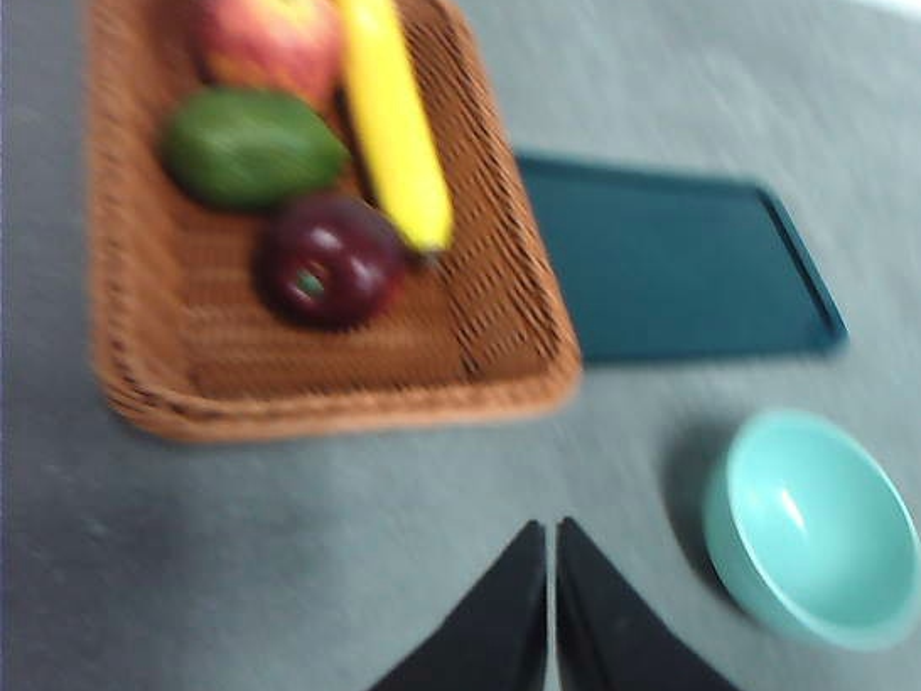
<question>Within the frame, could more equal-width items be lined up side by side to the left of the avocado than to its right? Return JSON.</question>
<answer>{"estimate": "no"}</answer>
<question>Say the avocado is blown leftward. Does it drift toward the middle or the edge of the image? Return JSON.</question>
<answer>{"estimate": "the edge"}</answer>
